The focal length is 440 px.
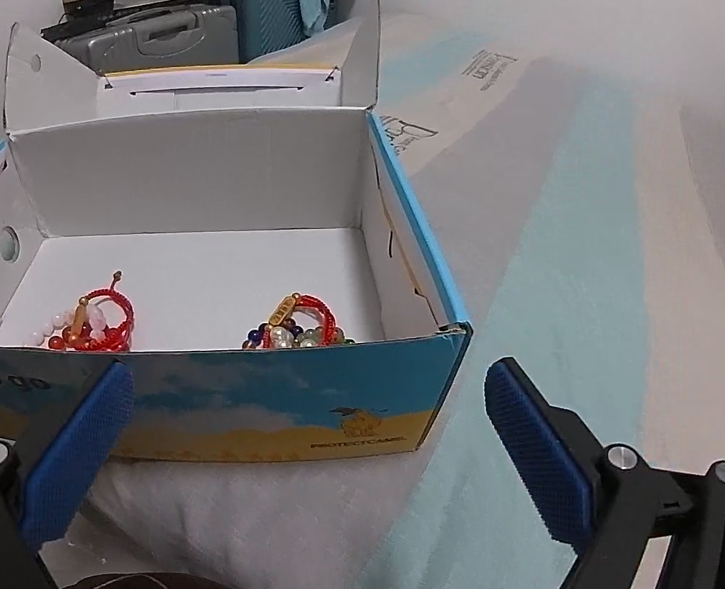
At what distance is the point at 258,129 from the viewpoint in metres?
0.324

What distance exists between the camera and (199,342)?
0.299 meters

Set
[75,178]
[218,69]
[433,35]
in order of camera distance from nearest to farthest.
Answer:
[75,178] < [218,69] < [433,35]

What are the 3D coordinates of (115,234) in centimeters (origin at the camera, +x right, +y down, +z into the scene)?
(-23.6, -5.3, 36.8)

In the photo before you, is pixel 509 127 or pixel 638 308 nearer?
pixel 638 308

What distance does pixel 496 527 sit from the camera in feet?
0.733

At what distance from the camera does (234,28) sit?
0.893m

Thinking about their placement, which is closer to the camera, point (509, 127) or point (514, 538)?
point (514, 538)

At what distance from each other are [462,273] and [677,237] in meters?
0.361

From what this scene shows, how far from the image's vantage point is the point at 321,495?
0.234 meters

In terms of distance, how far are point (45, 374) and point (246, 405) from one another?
0.094 metres

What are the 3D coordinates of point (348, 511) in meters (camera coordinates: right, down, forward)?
(-0.005, 0.124, 0.228)

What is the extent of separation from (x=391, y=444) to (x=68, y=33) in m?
0.960

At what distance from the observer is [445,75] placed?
883 millimetres

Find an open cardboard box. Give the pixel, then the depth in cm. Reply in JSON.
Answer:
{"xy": [232, 405], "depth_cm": 18.7}

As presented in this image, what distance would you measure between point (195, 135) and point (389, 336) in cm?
22.0

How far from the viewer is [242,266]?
35.7 centimetres

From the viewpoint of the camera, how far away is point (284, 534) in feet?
0.707
